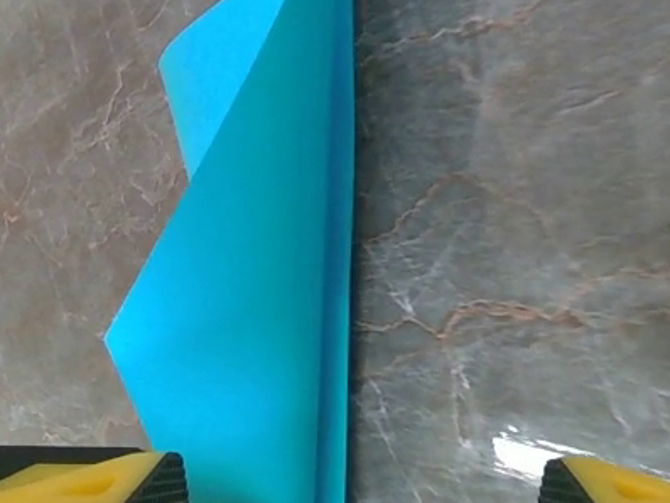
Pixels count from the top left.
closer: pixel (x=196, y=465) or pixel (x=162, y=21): pixel (x=196, y=465)
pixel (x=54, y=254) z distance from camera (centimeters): 24.8
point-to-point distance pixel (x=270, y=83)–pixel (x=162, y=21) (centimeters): 8.0
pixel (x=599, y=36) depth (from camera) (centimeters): 10.6
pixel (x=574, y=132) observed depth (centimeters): 11.1
